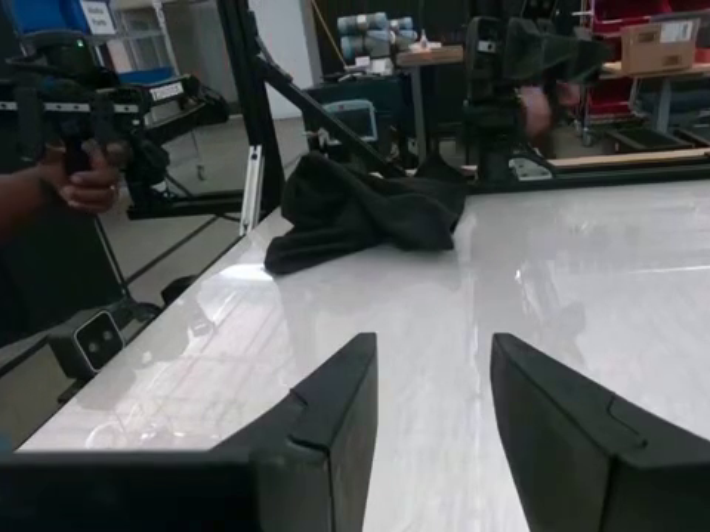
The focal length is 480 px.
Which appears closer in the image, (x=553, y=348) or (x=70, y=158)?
(x=553, y=348)

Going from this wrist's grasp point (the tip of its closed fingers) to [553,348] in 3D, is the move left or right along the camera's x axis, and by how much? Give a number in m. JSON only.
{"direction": "right", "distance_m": 0.139}

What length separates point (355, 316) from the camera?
1.497 ft

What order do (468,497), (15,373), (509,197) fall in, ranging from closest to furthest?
1. (468,497)
2. (509,197)
3. (15,373)

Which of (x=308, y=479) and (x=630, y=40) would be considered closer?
(x=308, y=479)

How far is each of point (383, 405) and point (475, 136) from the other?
19.09 inches

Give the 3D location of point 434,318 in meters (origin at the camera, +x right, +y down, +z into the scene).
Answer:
(0.073, 0.048, 0.434)

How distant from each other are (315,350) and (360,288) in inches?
4.48

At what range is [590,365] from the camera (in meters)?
0.342

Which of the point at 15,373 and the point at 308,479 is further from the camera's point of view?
the point at 15,373

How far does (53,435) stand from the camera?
1.190ft

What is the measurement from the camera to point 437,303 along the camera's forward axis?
0.458 metres

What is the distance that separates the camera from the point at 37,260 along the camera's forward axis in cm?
203.6

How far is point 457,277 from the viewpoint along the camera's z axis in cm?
50.3

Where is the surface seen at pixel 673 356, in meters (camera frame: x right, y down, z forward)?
(0.237, 0.068, 0.335)

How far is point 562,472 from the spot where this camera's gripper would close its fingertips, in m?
0.042

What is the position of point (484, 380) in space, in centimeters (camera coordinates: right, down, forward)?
(9.6, 8.5, 34.7)

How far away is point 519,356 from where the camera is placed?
0.292 ft

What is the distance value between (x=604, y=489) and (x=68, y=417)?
0.414 meters

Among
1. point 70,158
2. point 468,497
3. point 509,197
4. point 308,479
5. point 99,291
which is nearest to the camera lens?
point 308,479

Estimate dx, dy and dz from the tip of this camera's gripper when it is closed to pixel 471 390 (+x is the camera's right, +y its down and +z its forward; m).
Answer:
(0.065, 0.071, 0.232)

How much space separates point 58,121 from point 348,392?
0.525 metres

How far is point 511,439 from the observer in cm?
8.9

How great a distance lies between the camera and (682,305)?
1.289 ft

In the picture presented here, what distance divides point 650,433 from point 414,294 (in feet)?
1.376

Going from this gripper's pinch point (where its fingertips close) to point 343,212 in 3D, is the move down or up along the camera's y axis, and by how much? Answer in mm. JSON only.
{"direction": "up", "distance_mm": 87}

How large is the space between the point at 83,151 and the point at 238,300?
0.215 metres
